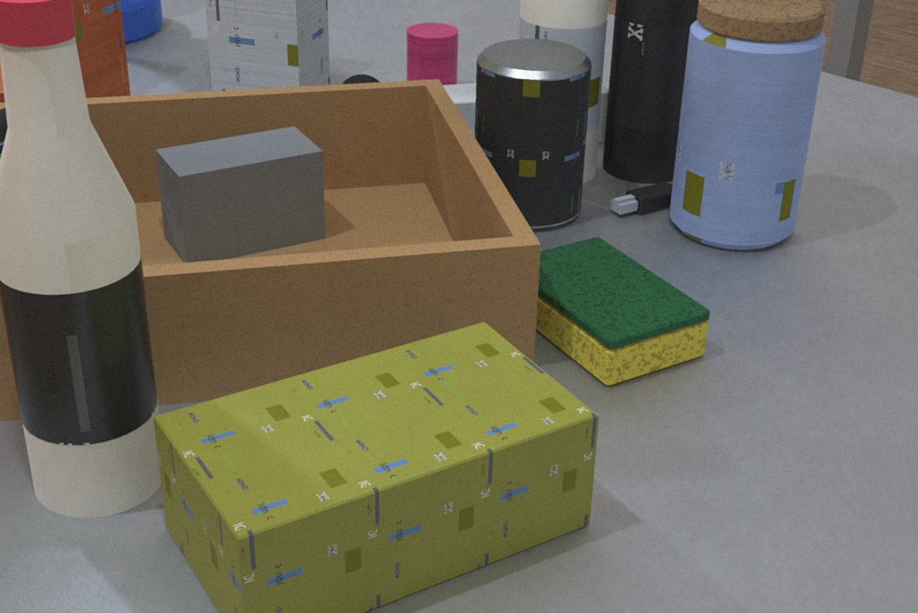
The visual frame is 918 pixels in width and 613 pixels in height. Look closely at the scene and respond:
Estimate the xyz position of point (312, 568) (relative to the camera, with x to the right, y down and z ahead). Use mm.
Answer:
(-57, 102, 499)

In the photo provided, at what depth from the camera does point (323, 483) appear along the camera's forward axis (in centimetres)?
50.2

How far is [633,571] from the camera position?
1.810 ft

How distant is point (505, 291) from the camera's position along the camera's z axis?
66.8 cm

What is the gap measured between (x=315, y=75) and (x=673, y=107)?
0.318 m

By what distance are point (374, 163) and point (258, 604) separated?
450mm

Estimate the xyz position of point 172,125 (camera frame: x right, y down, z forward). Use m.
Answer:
(-0.190, -0.120, 0.843)

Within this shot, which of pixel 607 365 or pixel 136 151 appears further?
pixel 136 151

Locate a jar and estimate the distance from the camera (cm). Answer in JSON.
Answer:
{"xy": [746, 120], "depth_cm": 77.8}

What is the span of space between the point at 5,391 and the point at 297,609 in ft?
0.724

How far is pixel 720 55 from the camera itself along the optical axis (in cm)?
76.9

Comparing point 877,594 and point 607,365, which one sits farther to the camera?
point 607,365

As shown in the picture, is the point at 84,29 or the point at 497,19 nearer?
the point at 84,29

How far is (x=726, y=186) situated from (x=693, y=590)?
0.333 metres

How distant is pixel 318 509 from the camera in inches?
19.22

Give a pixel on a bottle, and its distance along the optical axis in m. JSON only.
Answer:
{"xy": [71, 280], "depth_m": 0.518}

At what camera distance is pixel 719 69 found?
2.535ft

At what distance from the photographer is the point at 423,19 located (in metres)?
1.261

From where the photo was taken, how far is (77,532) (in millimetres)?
567
